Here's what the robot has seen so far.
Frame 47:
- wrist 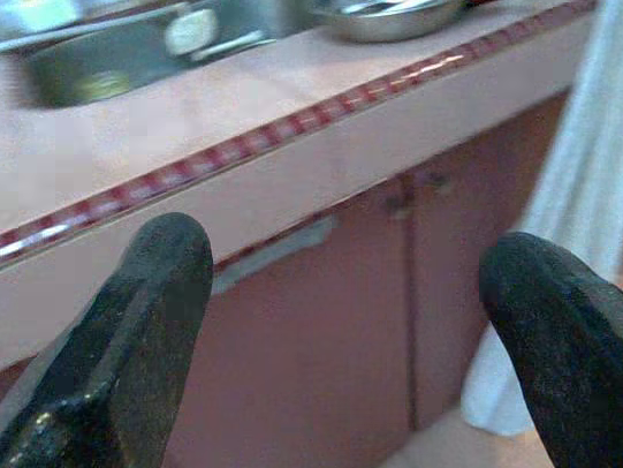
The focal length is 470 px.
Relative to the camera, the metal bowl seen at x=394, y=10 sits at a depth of 38 cm.
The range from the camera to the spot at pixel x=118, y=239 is 28 cm.
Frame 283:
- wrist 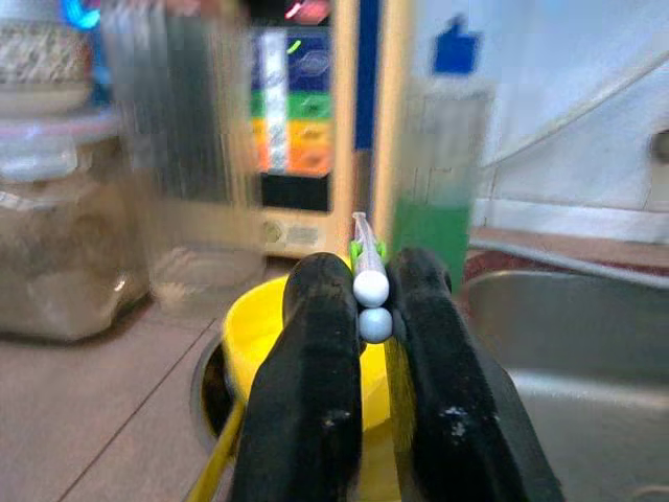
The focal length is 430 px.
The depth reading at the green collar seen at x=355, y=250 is 11 cm.
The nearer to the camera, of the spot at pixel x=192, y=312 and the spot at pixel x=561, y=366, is the spot at pixel x=192, y=312.
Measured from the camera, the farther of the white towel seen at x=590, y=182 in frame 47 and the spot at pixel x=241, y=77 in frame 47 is the white towel seen at x=590, y=182 in frame 47.
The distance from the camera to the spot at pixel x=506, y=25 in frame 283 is 41 cm.
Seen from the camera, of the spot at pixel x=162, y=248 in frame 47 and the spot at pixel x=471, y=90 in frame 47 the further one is the spot at pixel x=471, y=90 in frame 47.
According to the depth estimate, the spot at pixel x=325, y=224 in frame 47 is 46 cm from the camera.
